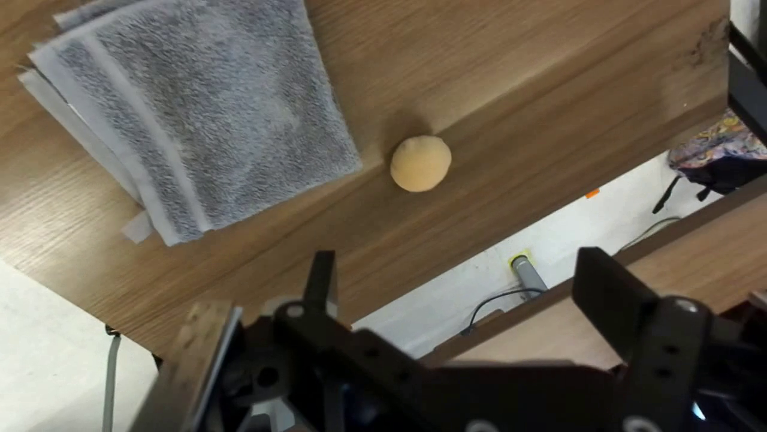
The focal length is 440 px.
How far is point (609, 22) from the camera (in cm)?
35.0
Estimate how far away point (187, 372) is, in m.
0.09
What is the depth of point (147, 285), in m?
0.40
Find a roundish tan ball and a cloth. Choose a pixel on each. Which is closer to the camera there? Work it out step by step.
Roundish tan ball: pixel (420, 163), depth ≈ 35.6 cm
Cloth: pixel (228, 114), depth ≈ 30.5 cm
Comparison: 30.5 < 35.6
Answer: cloth
